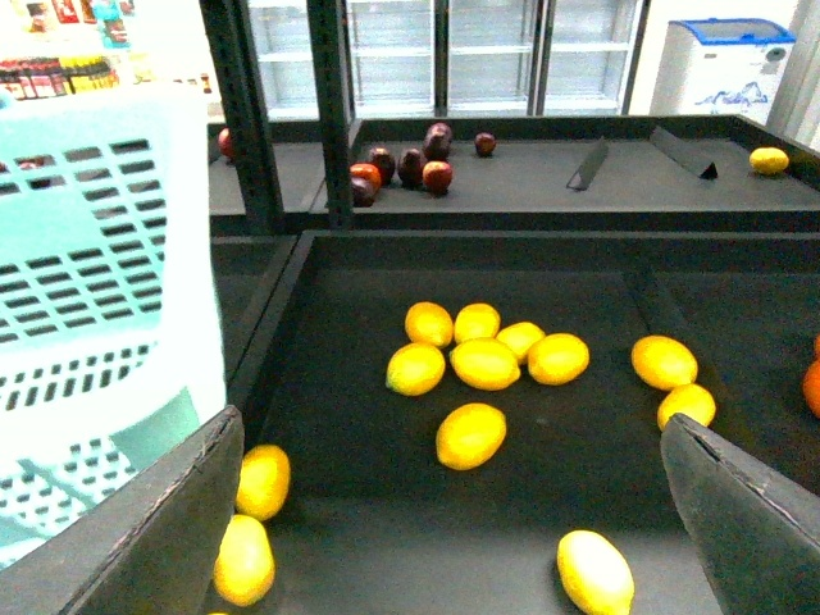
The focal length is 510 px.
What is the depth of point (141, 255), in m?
0.410
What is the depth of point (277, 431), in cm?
62.2
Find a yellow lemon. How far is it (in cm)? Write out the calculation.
Location: (470, 434)
Edge pixels: (443, 463), (496, 409)
Span in the image = √((496 − 443)² + (463 − 409)²) = 76 px
Physical span ≈ 8.7 cm
Distance = focal length × physical span ÷ span in the image = 510 × 8.7 ÷ 76 = 58.4 cm
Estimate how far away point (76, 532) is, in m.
0.067
